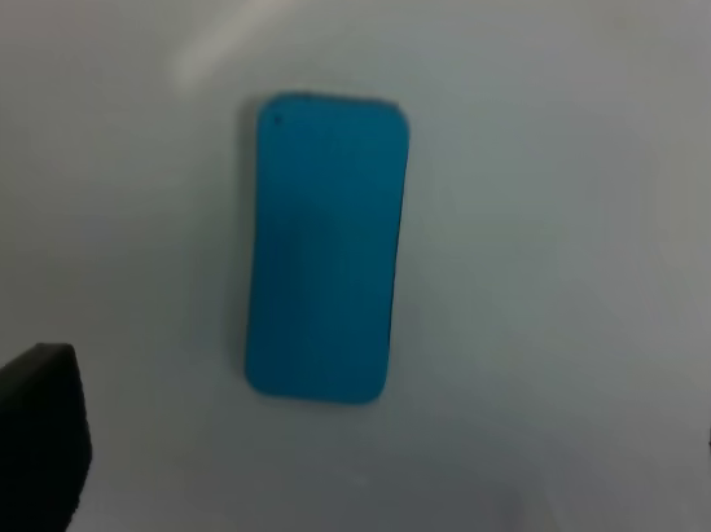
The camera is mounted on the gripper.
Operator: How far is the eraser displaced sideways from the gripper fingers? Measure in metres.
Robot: Left: 0.019 meters
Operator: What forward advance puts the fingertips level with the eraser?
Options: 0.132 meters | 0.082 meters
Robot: 0.132 meters
